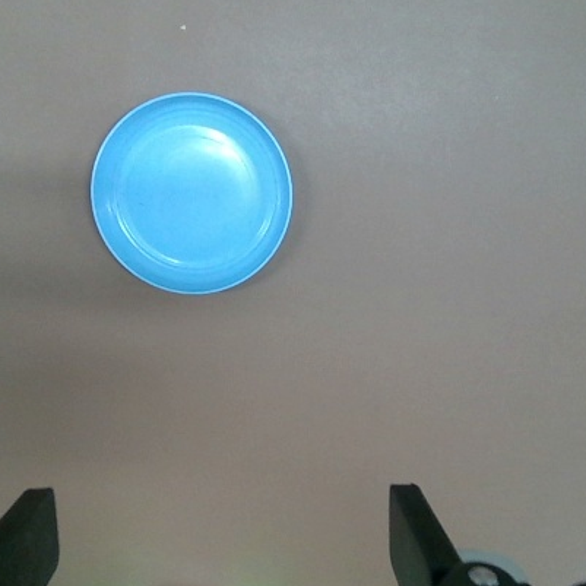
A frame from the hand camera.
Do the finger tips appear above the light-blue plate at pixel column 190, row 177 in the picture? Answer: No
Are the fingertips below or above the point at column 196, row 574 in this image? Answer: Above
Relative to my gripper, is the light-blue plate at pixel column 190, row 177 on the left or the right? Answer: Left
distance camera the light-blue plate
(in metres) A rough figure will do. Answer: 0.56 metres
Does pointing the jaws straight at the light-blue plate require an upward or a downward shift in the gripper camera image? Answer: Up
